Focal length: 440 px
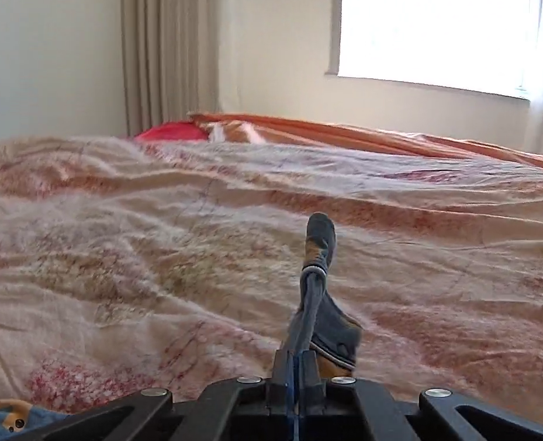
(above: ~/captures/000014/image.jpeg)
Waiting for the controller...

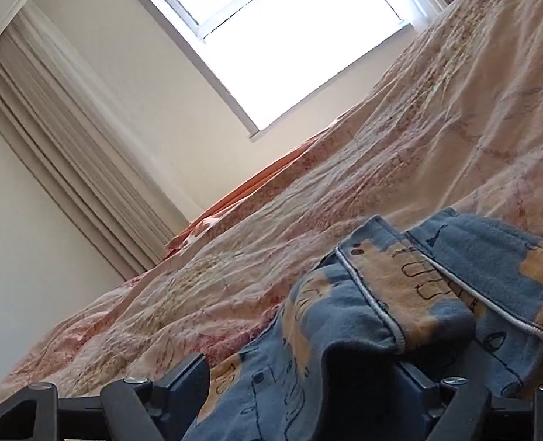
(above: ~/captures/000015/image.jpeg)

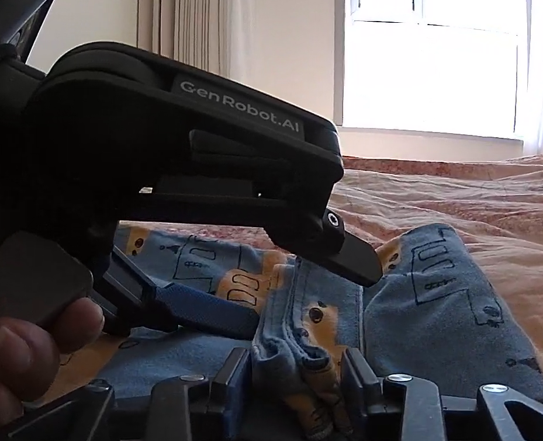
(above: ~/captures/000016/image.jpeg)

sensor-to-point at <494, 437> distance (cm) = 6.4
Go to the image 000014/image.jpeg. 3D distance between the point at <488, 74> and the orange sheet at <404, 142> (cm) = 218.7
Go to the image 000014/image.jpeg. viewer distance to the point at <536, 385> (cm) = 24.8
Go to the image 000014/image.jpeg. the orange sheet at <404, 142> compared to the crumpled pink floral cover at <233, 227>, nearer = crumpled pink floral cover
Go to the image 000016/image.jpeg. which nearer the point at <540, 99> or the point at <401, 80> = point at <540, 99>
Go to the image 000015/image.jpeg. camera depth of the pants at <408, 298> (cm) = 13.8
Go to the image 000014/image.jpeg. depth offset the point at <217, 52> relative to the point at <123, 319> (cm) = 210.4
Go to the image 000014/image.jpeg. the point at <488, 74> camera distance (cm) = 281.1
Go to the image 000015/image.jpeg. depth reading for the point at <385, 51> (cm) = 251.5
